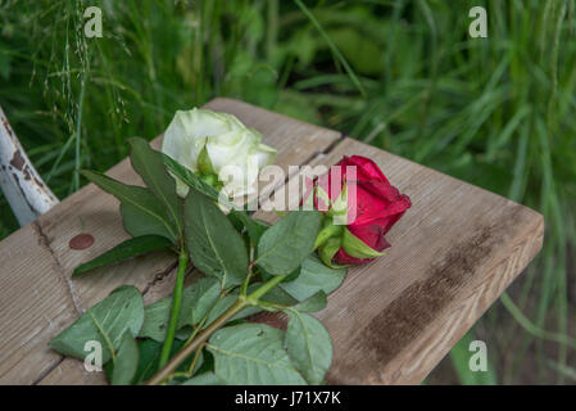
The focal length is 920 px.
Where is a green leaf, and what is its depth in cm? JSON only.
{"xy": [126, 252], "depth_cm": 56.7}
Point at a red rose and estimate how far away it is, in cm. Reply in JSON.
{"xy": [359, 213], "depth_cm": 54.1}
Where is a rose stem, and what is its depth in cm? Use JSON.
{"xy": [212, 329], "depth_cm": 52.3}
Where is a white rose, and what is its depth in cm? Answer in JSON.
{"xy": [217, 149], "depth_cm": 57.7}
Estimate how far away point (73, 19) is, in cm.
63.7
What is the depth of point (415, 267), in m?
0.58
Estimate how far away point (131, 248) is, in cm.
56.8
